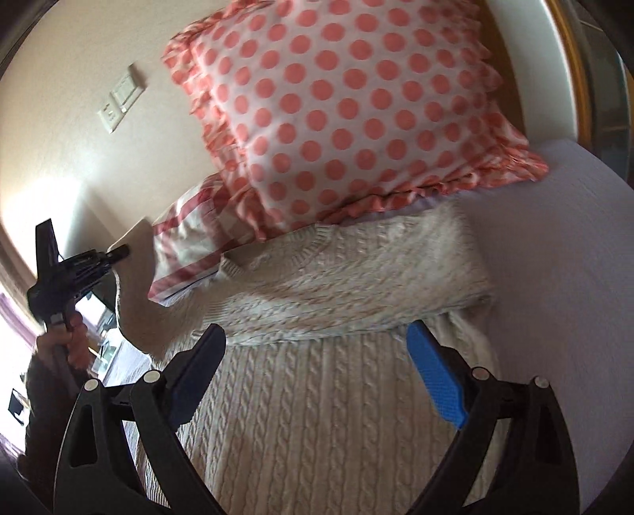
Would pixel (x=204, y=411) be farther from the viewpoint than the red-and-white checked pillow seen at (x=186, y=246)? no
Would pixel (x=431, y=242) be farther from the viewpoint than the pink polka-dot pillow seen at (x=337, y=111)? no
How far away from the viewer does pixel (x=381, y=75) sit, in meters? Roughly 0.23 meters from the viewpoint.
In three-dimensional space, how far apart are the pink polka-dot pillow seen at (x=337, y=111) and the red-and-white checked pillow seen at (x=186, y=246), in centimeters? Estimated: 34 centimeters.
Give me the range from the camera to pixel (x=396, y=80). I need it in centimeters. Roughly 23 centimeters.
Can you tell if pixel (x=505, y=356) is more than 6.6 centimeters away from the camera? yes
